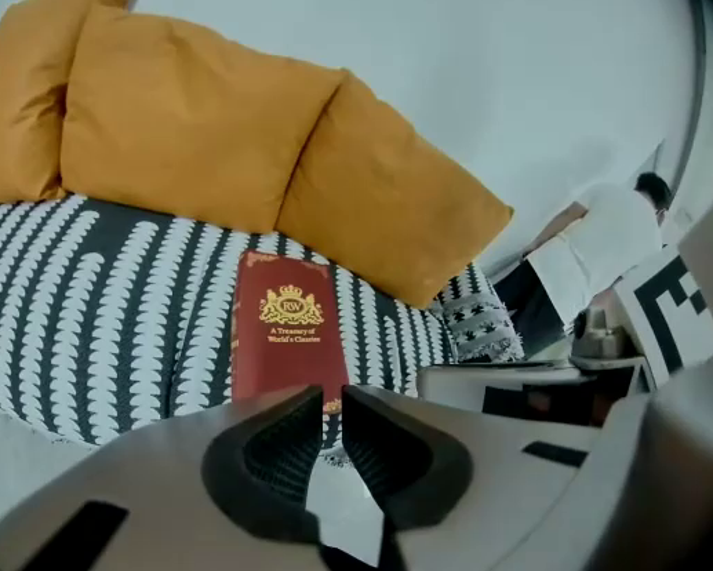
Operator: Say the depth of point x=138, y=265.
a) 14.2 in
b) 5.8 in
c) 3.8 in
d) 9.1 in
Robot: d
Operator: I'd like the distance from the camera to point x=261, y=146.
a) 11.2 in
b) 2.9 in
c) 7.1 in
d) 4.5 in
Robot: a
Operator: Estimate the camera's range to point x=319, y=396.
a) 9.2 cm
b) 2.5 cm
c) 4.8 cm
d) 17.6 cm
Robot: a
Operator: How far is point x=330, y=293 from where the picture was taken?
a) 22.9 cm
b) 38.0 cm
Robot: b
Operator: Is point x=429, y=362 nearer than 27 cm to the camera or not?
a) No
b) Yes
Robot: a
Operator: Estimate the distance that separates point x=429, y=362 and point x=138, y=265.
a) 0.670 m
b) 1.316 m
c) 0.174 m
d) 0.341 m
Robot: a
